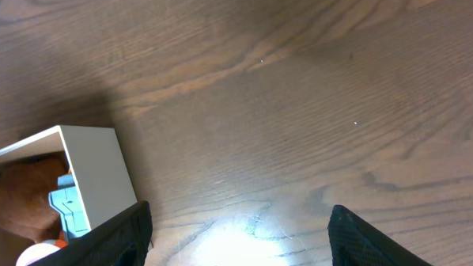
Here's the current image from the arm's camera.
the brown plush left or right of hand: Left.
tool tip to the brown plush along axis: 164 millimetres.
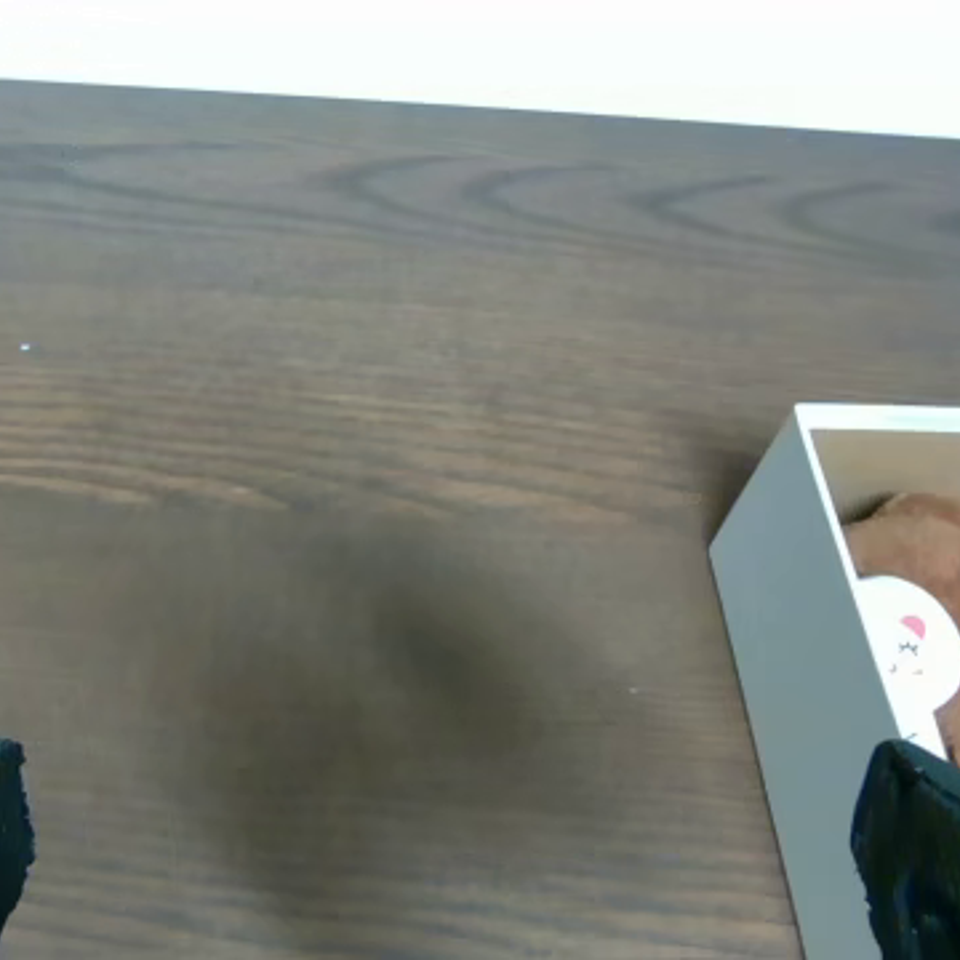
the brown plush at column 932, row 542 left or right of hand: Right.
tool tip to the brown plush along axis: 193 millimetres.
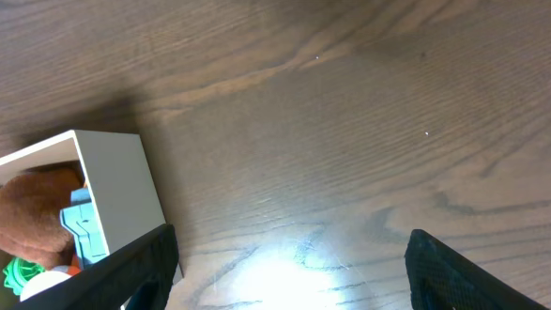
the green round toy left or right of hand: Left.
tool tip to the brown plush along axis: 164 millimetres.
